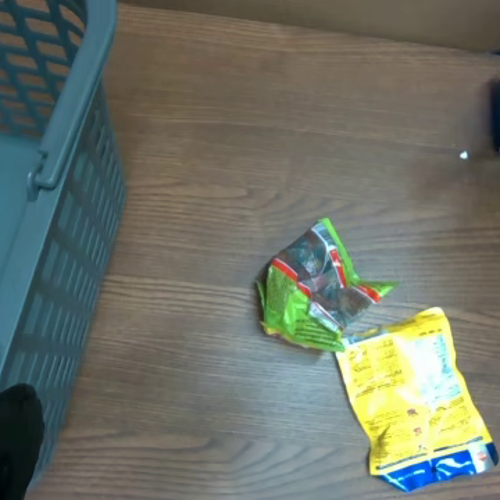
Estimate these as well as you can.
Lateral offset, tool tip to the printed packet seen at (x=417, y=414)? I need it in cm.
15 cm right
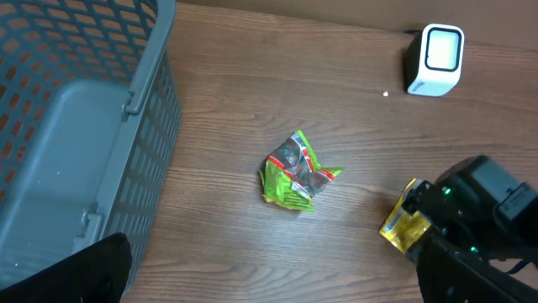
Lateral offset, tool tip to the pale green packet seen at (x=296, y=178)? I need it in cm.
4 cm right
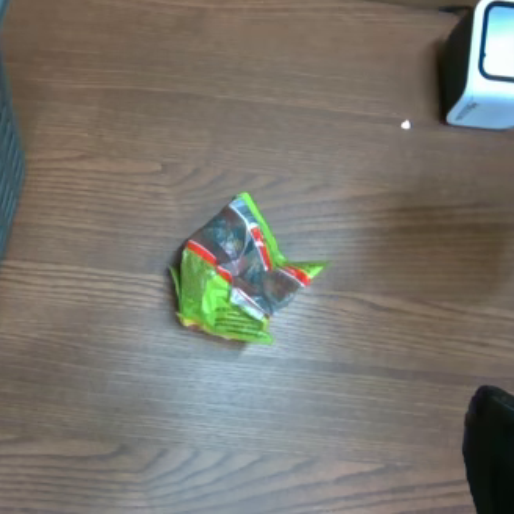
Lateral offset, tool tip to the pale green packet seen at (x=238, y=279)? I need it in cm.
4 cm right
